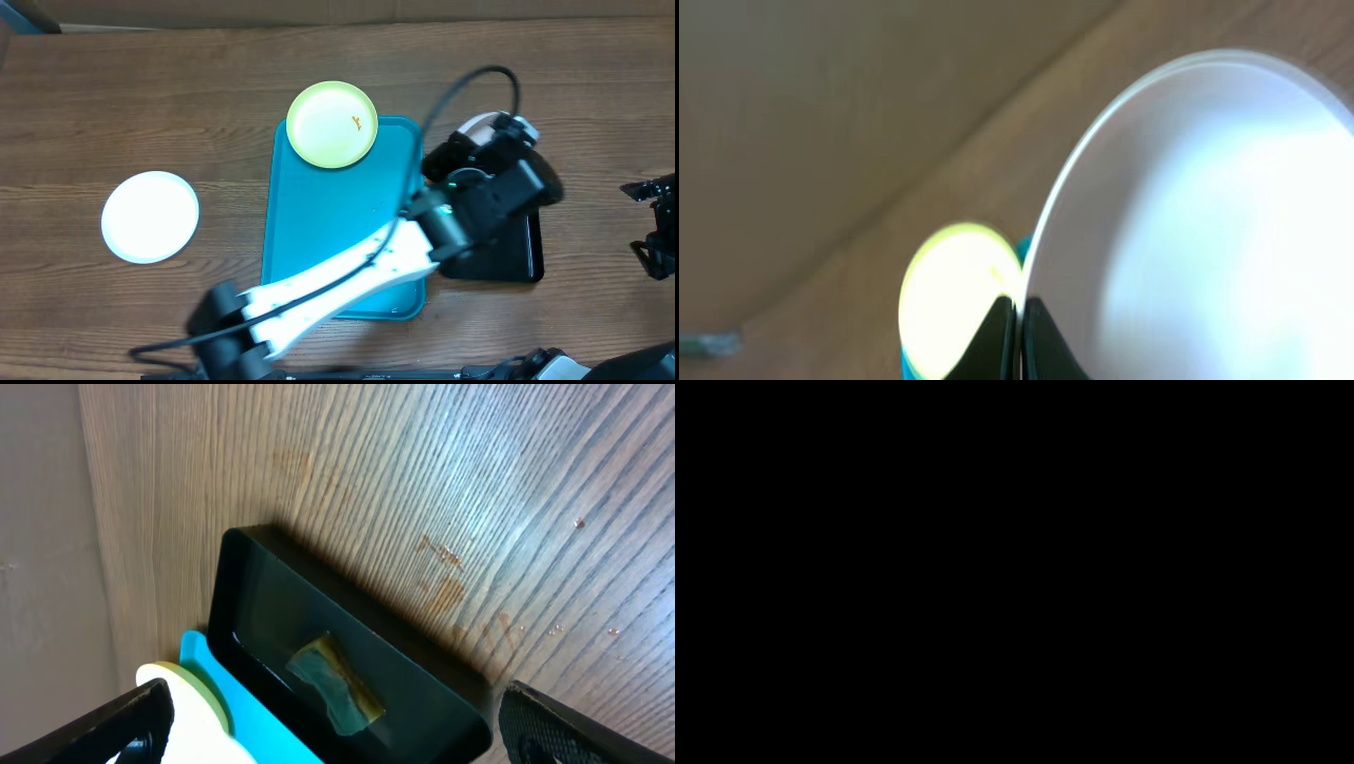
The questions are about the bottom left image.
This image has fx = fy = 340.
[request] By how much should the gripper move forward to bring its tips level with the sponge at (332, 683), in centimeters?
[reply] 17.7 centimeters
